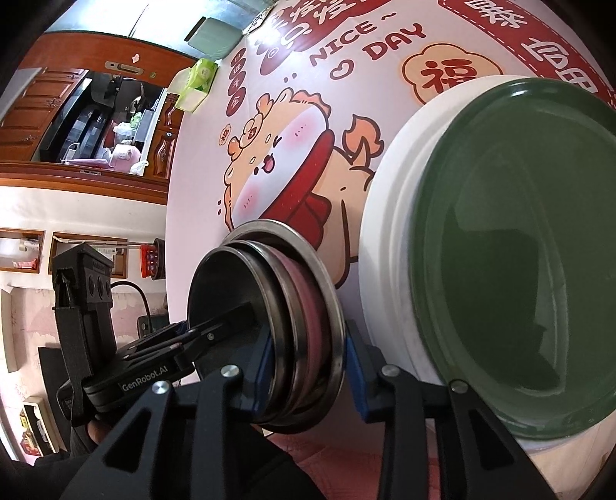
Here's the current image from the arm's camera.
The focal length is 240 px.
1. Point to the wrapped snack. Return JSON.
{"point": null}
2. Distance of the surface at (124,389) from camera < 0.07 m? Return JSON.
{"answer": false}
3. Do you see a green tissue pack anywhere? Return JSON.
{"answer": true}
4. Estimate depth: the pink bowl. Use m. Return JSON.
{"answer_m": 0.112}
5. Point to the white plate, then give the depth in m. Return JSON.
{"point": [389, 238], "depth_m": 0.126}
